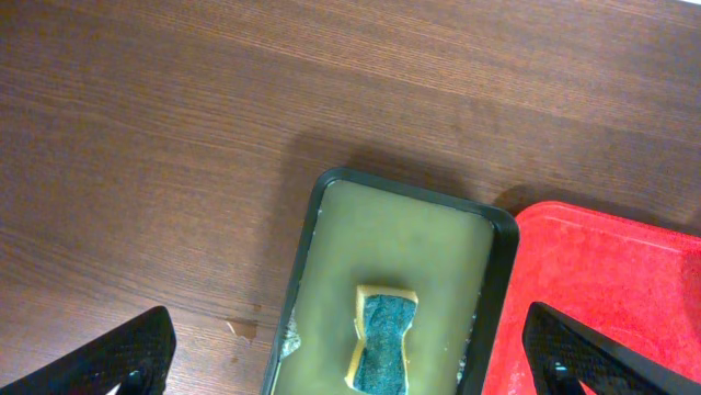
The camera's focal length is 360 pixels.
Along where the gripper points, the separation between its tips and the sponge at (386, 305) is 17.2 cm.
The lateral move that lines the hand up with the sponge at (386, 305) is 3.1 cm to the right.
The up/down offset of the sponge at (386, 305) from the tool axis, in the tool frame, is 15.3 cm down.
